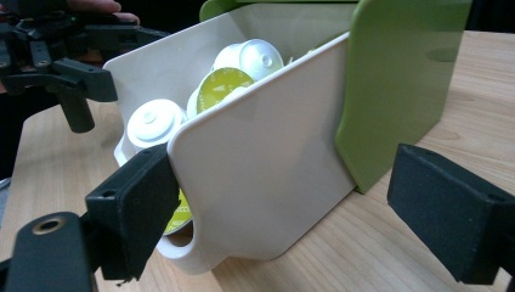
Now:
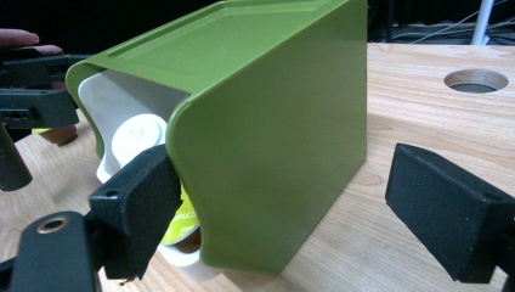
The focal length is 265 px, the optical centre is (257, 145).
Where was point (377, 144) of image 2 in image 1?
[456, 110]
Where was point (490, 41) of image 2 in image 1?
out of view
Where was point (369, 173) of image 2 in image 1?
[446, 130]
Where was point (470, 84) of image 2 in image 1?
out of view
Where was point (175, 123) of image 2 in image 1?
moved
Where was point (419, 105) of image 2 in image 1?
[507, 84]
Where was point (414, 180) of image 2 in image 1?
on the gripper
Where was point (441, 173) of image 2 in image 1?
on the gripper
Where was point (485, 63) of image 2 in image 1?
out of view
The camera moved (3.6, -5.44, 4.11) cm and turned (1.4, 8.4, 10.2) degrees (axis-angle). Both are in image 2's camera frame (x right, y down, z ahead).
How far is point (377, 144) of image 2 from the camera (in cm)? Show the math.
Match in image 1: (456, 110)
Lens distortion: small
Corrected for the turn = (456, 110) rotated by (-1.4, -8.4, -10.2) degrees = (393, 91)
Disparity in y = 91 - 144 = -53 px
Pixels from centre = 91 - 145 = -54 px
Depth = (focal length × move down - pixels from centre × move ahead) / disparity = (265 × (-5.44) - (-54) × 4.11) / (-53) = (-1441.6 - (-221.94)) / (-53) = -1219.66 / (-53) = 23.0 cm
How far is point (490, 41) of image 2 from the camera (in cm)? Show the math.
Match in image 1: out of view, so can't triangulate
Depth by eye ≈ 144.4 cm
